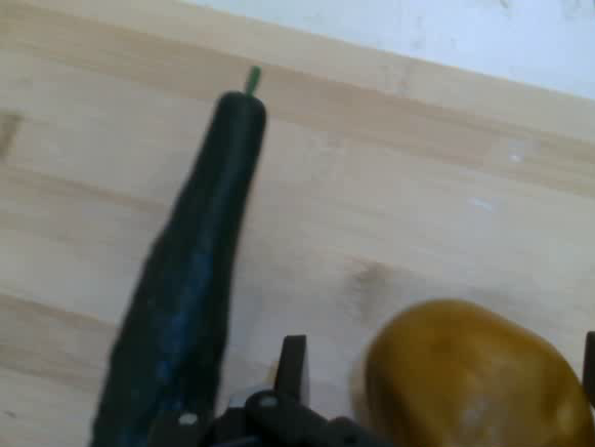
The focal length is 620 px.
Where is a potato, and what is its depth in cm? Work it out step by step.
Position in the image: (458, 376)
Edge pixels: (365, 376), (576, 380)
Size in pixels = √((576 − 365)² + (380 − 376)²) = 211 px
Real size ≈ 6.2 cm
Distance from the camera = focal length × real size / size in pixels = 620 × 6.2 / 211 = 18.2 cm
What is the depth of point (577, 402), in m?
0.171
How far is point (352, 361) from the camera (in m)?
0.224
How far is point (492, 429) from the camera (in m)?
0.165
